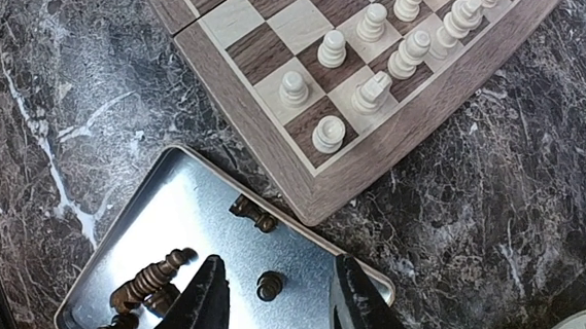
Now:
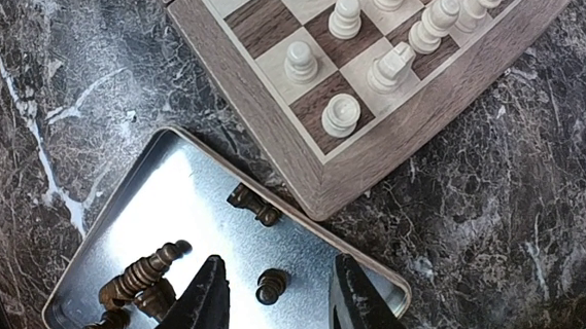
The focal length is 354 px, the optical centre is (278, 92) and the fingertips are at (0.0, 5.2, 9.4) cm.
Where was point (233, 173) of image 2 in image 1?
[234, 185]
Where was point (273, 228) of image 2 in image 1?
[270, 235]
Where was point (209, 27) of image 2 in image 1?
[212, 56]
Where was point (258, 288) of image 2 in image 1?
[258, 287]
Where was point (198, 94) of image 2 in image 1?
[201, 115]
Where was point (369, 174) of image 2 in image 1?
[354, 184]
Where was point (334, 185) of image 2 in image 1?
[323, 194]
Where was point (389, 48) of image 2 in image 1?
[370, 76]
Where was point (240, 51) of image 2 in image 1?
[240, 79]
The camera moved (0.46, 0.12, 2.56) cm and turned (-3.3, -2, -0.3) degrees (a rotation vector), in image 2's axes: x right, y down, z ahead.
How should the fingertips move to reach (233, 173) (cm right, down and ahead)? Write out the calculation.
Match in image 1: (234, 185)
Lens distortion: small
Corrected for the turn = (234, 185) rotated by (3.3, 2, 0.3) degrees = (247, 163)
Parallax in x = 247 - 233 = 14 px
Pixels from centre = 247 - 278 = -31 px
Depth = (focal length * move right - pixels from centre * move ahead) / parallax = (354 * 0.46 - (-31) * 2.56) / 14 = (162.84 - (-79.36)) / 14 = 242.2 / 14 = 17.3 cm
Right of the camera = (x - centre x) * depth / focal length = (233 - 278) * 17.3 / 354 = -2.2 cm
Down from the camera = (y - centre y) * depth / focal length = (173 - 92) * 17.3 / 354 = 4.0 cm
Offset = (right, down, depth) - fingertips = (-2.2, 4.0, 17.3) - (0.0, 5.2, 9.4) = (-2.2, -1.2, 7.9) cm
Between the fingers? no
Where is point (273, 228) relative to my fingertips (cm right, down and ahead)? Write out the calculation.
Match in image 1: (270, 235)
Lens distortion: too large to triangulate
Estimated depth: about 18.1 cm
Right of the camera: about -0.3 cm
Down from the camera: about 7.4 cm
Offset = (right, down, depth) - fingertips = (-0.3, 7.4, 18.1) - (0.0, 5.2, 9.4) = (-0.3, 2.2, 8.7) cm
Between the fingers? no
